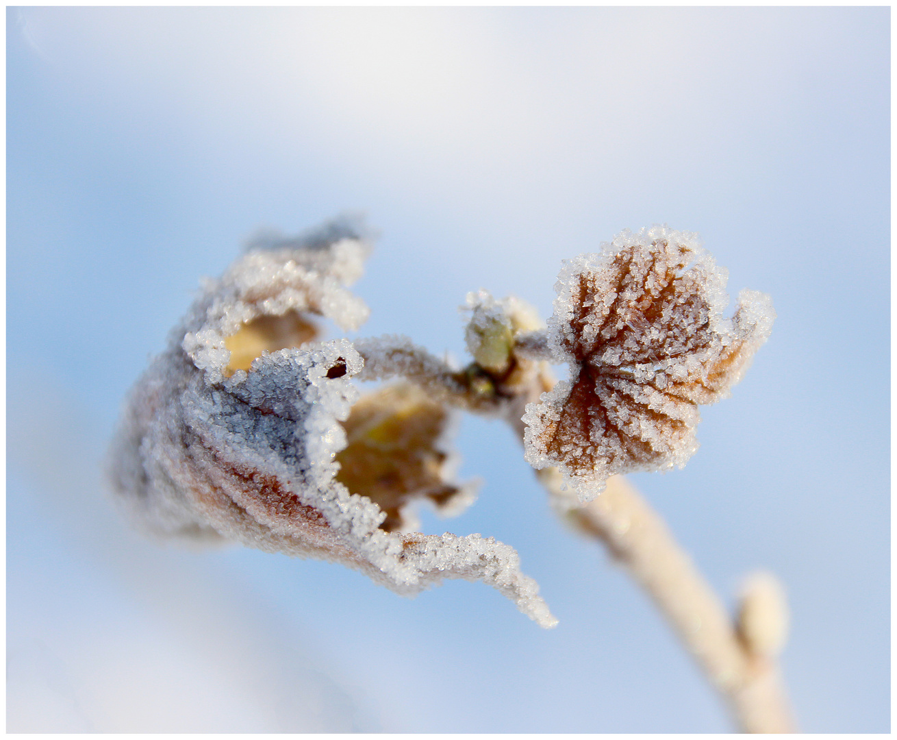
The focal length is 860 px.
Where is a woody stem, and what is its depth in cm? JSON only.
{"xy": [617, 534], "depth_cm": 6.2}
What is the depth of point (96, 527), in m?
0.078
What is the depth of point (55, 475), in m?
0.079
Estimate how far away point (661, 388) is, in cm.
4.2
